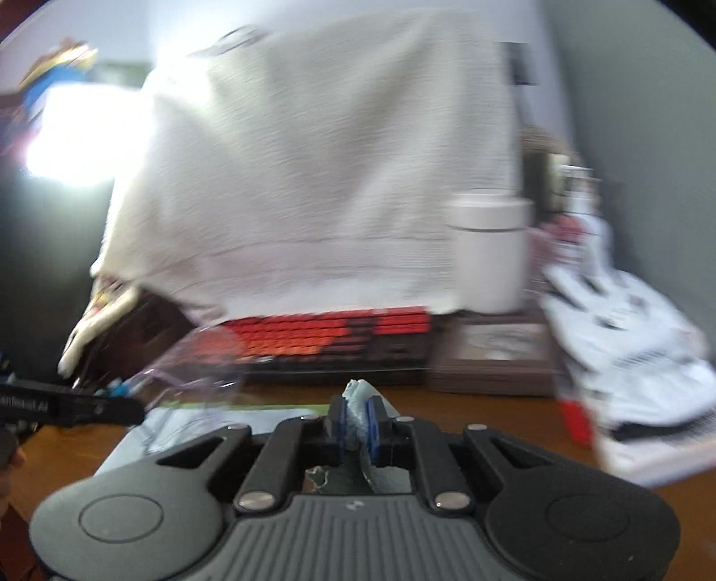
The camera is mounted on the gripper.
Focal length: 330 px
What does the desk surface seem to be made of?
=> Wood, or something wood-look
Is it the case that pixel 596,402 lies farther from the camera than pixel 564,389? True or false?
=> False
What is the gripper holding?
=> A crumpled, pale, cloth-like piece
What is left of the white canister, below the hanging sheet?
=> It is a keyboard with red, orange and dark keys.
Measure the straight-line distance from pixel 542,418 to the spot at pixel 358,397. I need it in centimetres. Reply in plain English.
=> It comes to 15.6 cm.
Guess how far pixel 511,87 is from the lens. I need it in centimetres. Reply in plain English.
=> 30.7 cm.
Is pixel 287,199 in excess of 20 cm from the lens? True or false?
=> True
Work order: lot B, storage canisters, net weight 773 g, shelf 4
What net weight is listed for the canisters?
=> 773 g
